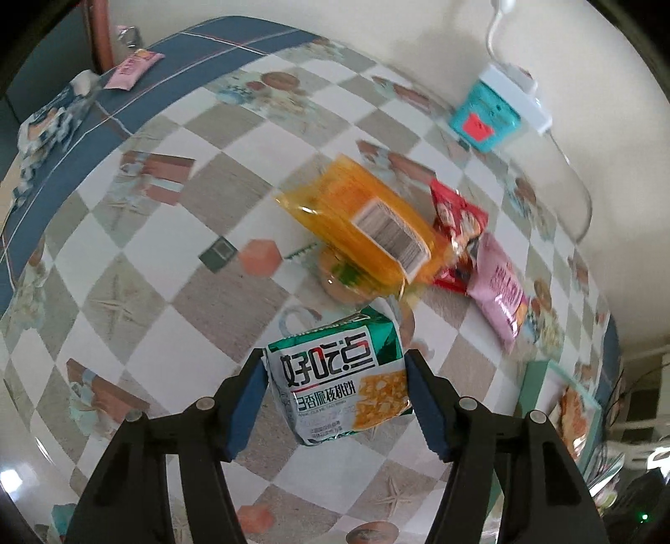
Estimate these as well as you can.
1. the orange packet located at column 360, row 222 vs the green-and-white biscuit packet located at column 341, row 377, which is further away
orange packet
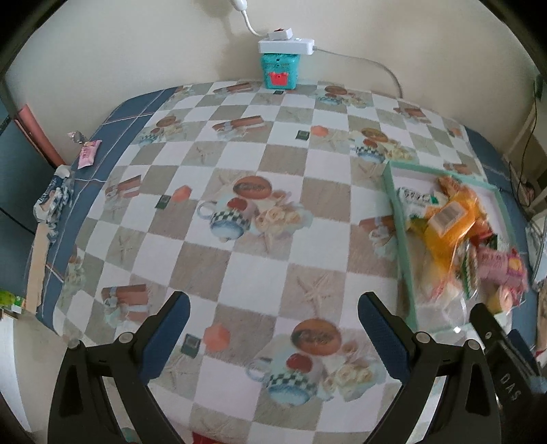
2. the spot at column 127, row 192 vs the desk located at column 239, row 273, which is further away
spot at column 127, row 192
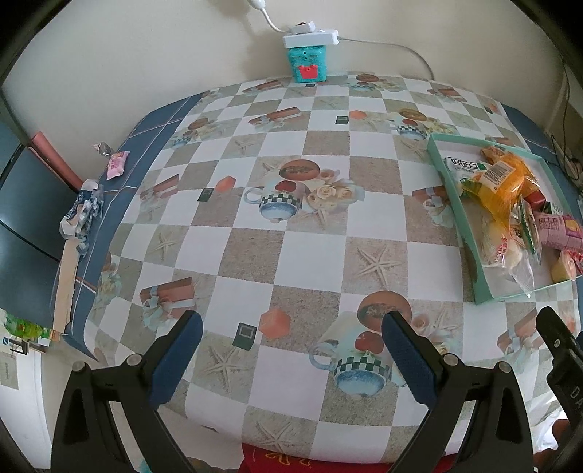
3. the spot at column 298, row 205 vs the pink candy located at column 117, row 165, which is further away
pink candy located at column 117, row 165
